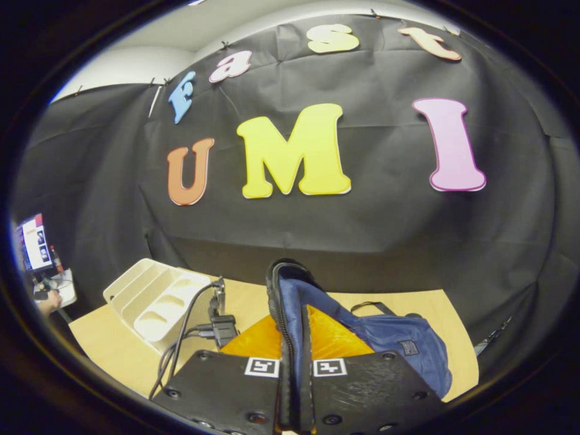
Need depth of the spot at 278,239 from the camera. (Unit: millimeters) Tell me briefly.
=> About 587 mm.
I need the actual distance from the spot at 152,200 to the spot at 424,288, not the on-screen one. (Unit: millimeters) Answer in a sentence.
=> It comes to 1254 mm.
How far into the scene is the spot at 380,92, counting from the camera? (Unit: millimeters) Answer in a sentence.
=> I'd say 394 mm.
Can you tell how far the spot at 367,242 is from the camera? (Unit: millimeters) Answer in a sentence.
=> Its depth is about 480 mm.
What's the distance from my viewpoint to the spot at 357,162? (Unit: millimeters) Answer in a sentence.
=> The depth is 463 mm.
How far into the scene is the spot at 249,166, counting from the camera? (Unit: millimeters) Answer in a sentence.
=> That's 600 mm.
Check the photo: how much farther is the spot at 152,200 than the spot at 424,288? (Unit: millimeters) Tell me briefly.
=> by 359 mm
